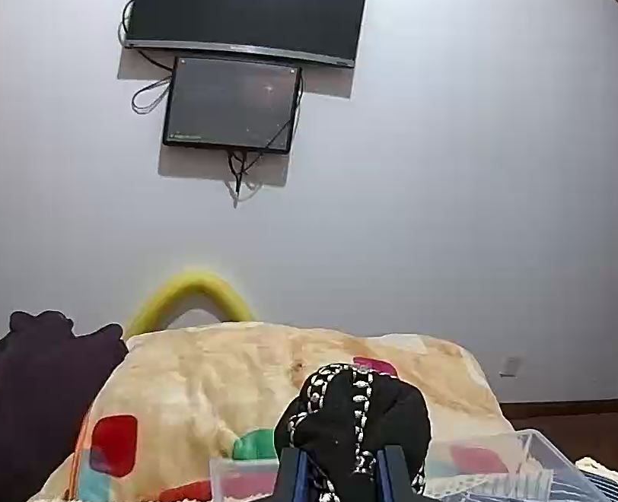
Prompt: What's farther from the viewpoint: the point at (109, 377) or the point at (328, 387)? Return JSON.
Response: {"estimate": "point at (109, 377)"}

Prompt: Can you tell how far the point at (601, 249) is from the camera in m? Return JSON.
Response: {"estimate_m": 1.81}

Prompt: Of the two, the point at (603, 471) and the point at (518, 196), which one is farther back? Return JSON.
Response: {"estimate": "point at (518, 196)"}

Prompt: What's the camera depth reading for the point at (311, 55) in m? Return JSON.
Response: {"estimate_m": 1.40}

